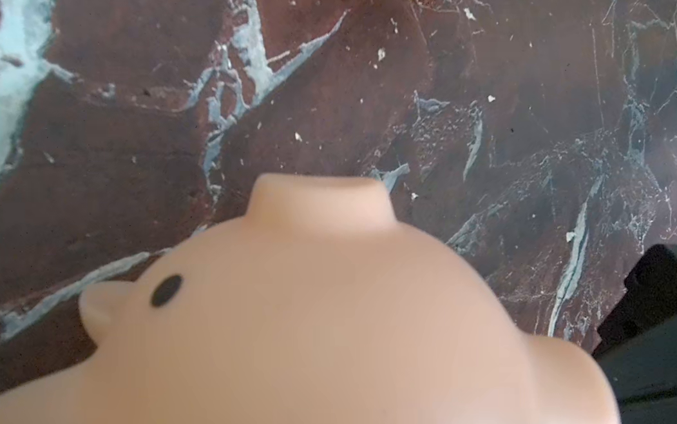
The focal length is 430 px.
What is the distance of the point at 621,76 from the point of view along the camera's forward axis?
32.6 cm

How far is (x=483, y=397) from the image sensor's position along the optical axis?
0.069 m

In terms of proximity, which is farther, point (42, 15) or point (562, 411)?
point (42, 15)

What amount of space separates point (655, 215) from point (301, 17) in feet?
1.043

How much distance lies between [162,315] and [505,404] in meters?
0.058

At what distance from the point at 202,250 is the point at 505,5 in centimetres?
23.5

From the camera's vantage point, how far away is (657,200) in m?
0.352

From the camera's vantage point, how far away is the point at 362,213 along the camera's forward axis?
0.271 ft

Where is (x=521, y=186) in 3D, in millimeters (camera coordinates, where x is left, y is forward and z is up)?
(-101, 252, 12)

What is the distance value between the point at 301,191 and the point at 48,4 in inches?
4.07

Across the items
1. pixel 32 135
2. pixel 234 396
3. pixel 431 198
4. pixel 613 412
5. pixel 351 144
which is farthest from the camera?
pixel 431 198

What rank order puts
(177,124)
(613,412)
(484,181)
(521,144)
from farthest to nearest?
(521,144)
(484,181)
(177,124)
(613,412)

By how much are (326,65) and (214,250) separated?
0.121 m

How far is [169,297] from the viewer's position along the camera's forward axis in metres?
0.071

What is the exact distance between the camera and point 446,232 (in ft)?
0.706

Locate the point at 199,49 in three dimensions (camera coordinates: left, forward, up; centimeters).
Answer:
(4.8, 15.0, 5.1)

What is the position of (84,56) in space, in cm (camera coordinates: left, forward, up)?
(7.6, 13.0, 4.3)

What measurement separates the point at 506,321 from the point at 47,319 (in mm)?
121

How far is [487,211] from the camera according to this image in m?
0.234

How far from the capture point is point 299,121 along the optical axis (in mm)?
172

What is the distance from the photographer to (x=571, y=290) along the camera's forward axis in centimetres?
27.7

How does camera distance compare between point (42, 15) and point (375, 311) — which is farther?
point (42, 15)

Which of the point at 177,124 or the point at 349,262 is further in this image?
the point at 177,124
